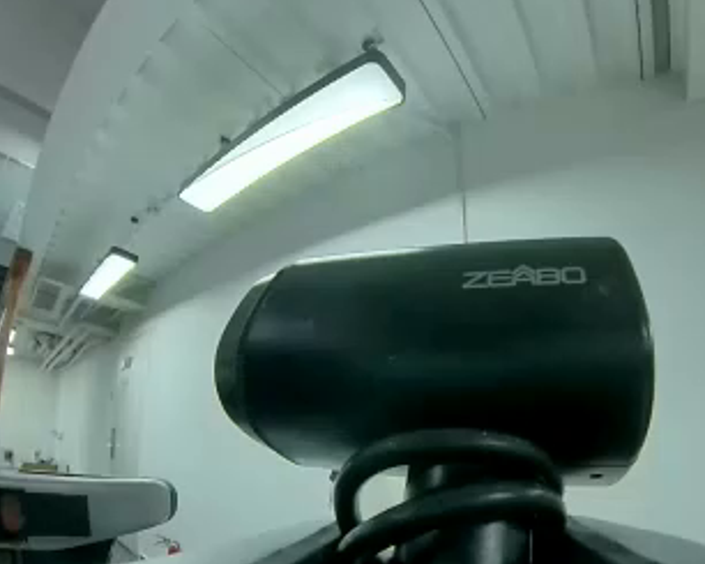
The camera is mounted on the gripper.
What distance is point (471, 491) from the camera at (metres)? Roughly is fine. It's about 0.07 m away.
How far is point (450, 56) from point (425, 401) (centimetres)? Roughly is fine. I'd say 153 cm.
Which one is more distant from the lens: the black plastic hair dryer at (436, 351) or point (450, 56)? I'd go with point (450, 56).
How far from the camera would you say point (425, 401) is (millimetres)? Point (425, 401) sits about 88 mm away.
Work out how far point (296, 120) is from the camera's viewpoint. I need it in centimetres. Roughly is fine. It's roughly 123 cm from the lens.
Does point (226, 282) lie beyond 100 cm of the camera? yes
